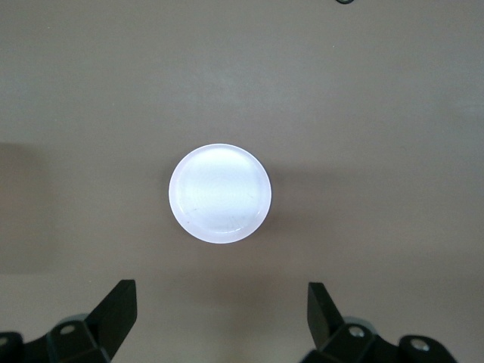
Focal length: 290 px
The left/right gap between the gripper fingers and the round white plate at (220, 193) measures 2.9 centimetres to the left.
